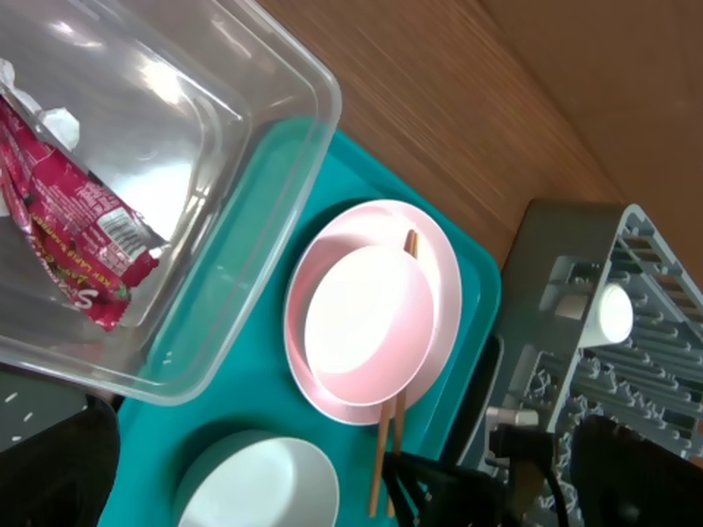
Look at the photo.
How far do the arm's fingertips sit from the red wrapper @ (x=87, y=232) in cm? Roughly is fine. 23 cm
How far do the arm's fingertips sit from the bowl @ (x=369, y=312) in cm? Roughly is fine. 31 cm
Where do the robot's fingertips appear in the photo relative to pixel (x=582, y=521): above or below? above
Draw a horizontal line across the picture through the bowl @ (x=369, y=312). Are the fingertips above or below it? below
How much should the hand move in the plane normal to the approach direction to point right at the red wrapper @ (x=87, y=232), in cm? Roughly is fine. 14 cm left; 3 cm down
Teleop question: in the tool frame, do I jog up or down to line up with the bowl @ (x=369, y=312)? down
